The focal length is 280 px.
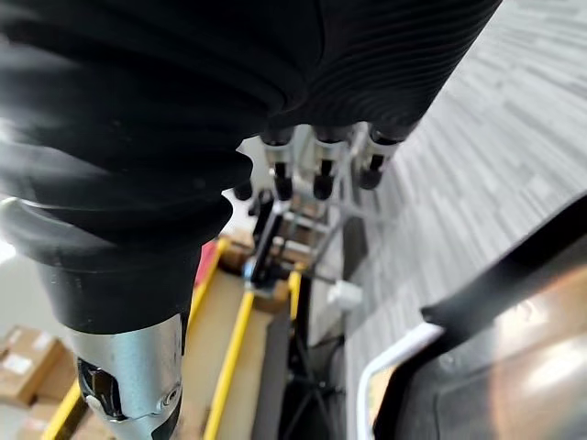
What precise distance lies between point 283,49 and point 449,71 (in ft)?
0.162

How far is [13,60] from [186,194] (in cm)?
3.1

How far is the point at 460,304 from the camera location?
0.752ft

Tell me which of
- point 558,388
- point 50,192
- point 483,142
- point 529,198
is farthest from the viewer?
point 483,142

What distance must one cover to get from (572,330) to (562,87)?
103.3 centimetres

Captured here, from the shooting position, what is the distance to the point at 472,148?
3.567 feet

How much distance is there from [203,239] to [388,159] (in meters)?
0.110

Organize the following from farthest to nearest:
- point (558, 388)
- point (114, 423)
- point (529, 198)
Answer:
point (529, 198) > point (558, 388) > point (114, 423)

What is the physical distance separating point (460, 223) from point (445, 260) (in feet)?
0.483

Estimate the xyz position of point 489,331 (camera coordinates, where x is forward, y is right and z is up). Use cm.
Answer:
(20.1, 14.5, -7.1)

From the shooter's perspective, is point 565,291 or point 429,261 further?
point 429,261

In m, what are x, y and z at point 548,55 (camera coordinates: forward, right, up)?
(0.869, 0.831, 0.562)

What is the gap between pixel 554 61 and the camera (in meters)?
0.845

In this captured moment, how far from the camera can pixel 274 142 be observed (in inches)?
5.18

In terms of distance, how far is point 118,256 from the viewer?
2.06 inches

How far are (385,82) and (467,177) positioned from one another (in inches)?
47.45

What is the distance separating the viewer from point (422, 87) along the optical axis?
0.248 feet

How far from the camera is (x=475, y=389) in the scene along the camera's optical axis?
0.195 m

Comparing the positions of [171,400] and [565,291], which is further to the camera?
[565,291]

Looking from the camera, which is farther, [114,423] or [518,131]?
[518,131]

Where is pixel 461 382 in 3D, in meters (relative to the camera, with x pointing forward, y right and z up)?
(0.209, 0.130, -0.112)

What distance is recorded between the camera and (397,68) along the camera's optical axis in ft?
0.222

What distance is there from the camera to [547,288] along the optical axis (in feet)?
0.563
